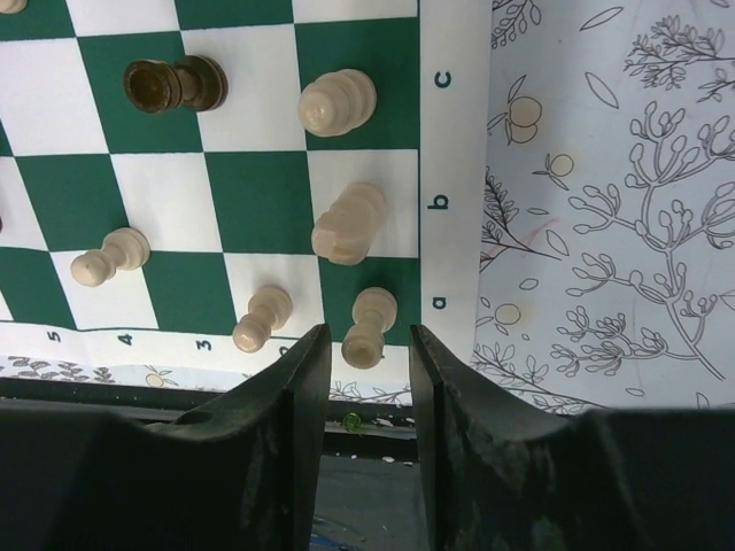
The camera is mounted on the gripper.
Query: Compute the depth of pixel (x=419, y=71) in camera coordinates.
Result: That's 13.3 centimeters.
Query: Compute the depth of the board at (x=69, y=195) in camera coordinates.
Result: That's 17.0 centimeters.
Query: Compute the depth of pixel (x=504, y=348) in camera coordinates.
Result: That's 17.0 centimeters.
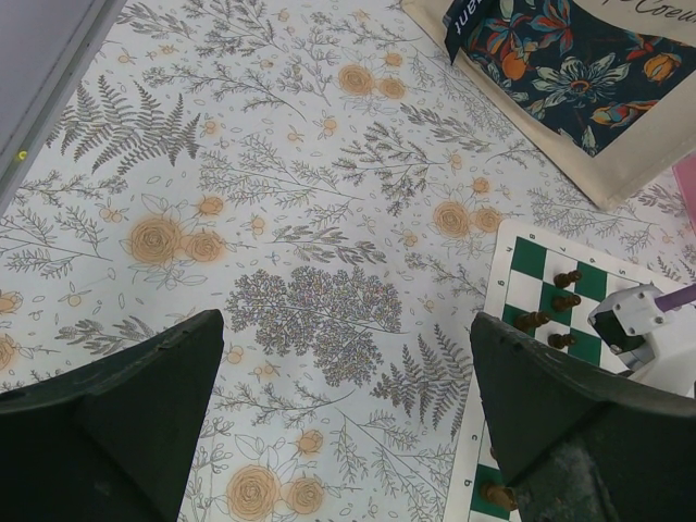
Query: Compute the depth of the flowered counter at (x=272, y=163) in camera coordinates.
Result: That's 40.7 centimeters.
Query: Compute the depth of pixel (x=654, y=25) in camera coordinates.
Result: That's 32.6 centimeters.
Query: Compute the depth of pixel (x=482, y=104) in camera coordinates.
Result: That's 48.2 centimeters.
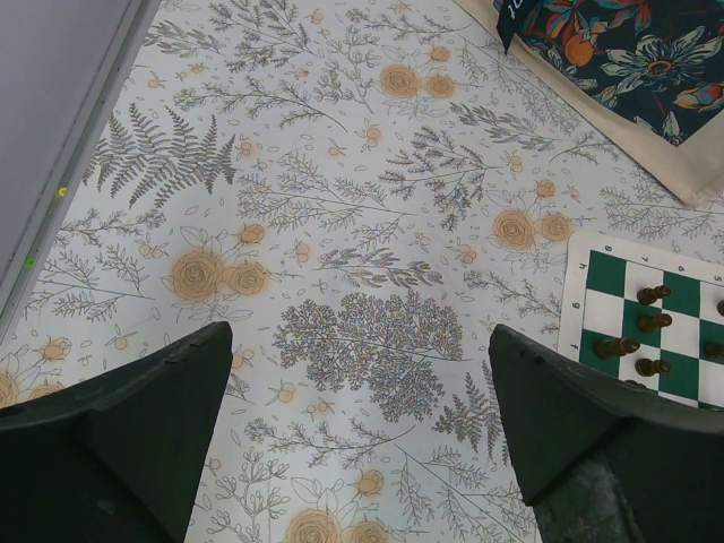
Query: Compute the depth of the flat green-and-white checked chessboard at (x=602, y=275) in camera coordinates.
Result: That's 39.9 centimeters.
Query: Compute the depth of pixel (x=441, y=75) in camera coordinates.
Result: That's 43.7 centimeters.
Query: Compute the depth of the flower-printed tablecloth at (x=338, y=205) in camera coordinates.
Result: That's 39.0 centimeters.
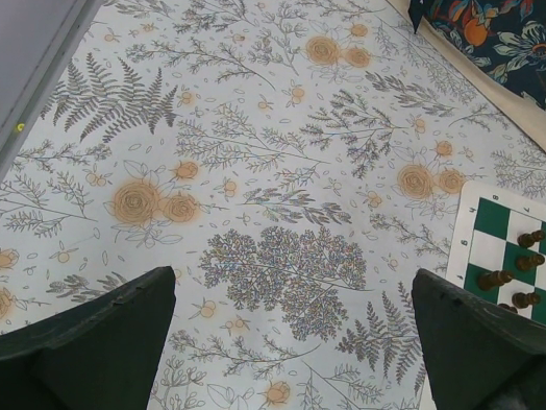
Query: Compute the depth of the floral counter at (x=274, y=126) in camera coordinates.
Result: That's 42.8 centimeters.
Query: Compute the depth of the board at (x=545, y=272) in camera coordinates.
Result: That's 39.7 centimeters.
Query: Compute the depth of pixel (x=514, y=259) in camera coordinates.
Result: That's 39.9 centimeters.
